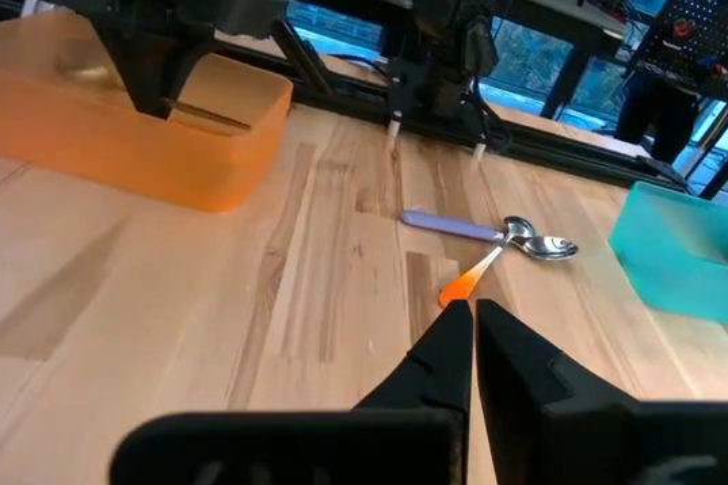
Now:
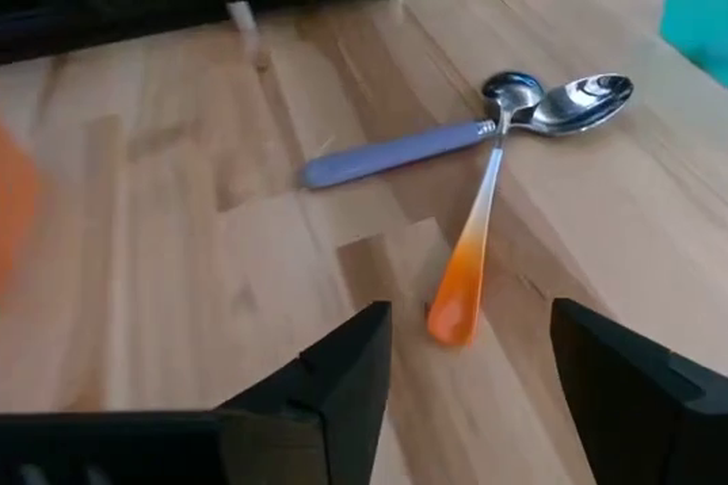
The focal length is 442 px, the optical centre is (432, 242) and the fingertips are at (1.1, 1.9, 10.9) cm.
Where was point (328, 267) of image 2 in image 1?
[401, 257]
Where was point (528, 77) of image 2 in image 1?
[530, 225]
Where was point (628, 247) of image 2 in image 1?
[544, 315]
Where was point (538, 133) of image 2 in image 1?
[523, 251]
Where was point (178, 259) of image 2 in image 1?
[331, 220]
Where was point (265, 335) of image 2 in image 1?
[364, 268]
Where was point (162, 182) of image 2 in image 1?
[331, 185]
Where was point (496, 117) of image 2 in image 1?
[506, 233]
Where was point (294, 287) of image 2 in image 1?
[383, 257]
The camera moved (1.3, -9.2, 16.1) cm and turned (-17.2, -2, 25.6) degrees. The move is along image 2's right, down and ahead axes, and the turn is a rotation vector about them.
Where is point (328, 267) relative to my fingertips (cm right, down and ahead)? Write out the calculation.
In image 1: (401, 257)
Lens distortion: small
Corrected for the turn = (401, 257) rotated by (17.2, 2, -25.6) degrees = (395, 135)
Shift in y = 135 − 267 = -132 px
Pixels from centre = 135 − 242 = -107 px
Depth = (focal length × move down − pixels from centre × move ahead) ÷ shift = (442 × (-9.2) − (-107) × 16.1) ÷ (-132) = (-4066.4 − (-1722.7)) ÷ (-132) = -2343.7 ÷ (-132) = 17.8 cm
Right of the camera = (x − centre x) × depth ÷ focal length = (328 − 432) × 17.8 ÷ 442 = -4.2 cm
Down from the camera = (y − centre y) × depth ÷ focal length = (267 − 242) × 17.8 ÷ 442 = 1.0 cm
Offset = (right, down, depth) − fingertips = (-4.2, 1.0, 17.8) − (1.1, 1.9, 10.9) = (-5.3, -0.9, 6.9) cm
Would closing now pinch that exact spot? no
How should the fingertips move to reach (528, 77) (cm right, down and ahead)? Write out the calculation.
In image 1: (530, 225)
Lens distortion: small
Corrected for the turn = (530, 225) rotated by (17.2, 2, -25.6) degrees = (504, 41)
Shift in y = 41 − 77 = -36 px
Pixels from centre = 41 − 242 = -201 px
Depth = (focal length × move down − pixels from centre × move ahead) ÷ shift = (442 × (-9.2) − (-201) × 16.1) ÷ (-36) = (-4066.4 − (-3236.1)) ÷ (-36) = -830.3 ÷ (-36) = 23.1 cm
Right of the camera = (x − centre x) × depth ÷ focal length = (528 − 432) × 23.1 ÷ 442 = 5.0 cm
Down from the camera = (y − centre y) × depth ÷ focal length = (77 − 242) × 23.1 ÷ 442 = -8.6 cm
Offset = (right, down, depth) − fingertips = (5.0, -8.6, 23.1) − (1.1, 1.9, 10.9) = (3.9, -10.5, 12.2) cm
Would closing now pinch that exact spot? no
